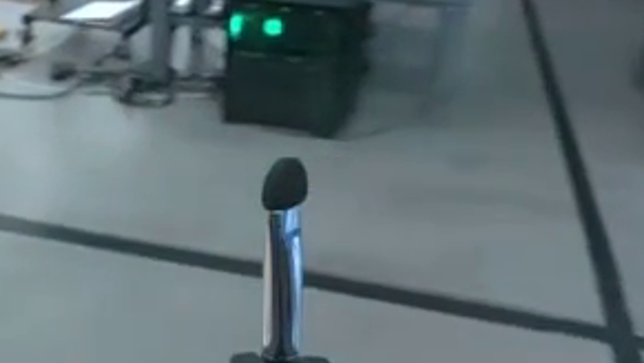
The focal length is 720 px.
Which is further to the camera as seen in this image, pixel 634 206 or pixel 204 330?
pixel 634 206

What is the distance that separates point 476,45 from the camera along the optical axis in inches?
149.41

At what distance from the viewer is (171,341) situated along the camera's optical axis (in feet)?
5.524

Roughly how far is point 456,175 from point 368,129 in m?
0.424

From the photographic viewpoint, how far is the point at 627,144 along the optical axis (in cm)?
294.8

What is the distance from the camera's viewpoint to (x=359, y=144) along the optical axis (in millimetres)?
2725

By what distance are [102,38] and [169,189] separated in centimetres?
140.0

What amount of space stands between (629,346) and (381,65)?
188.3cm

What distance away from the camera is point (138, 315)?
174.9cm

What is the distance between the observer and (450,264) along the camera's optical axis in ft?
6.934

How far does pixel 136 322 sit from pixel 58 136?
108.1 centimetres

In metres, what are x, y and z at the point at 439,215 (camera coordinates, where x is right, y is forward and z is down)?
(0.358, 2.342, 0.113)

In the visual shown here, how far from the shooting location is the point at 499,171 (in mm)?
2642

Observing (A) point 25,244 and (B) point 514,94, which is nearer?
(A) point 25,244

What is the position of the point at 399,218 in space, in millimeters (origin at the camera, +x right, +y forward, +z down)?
(232, 2302, 118)

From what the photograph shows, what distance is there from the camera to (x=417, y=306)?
1919mm

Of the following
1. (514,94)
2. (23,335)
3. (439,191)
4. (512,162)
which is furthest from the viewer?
(514,94)
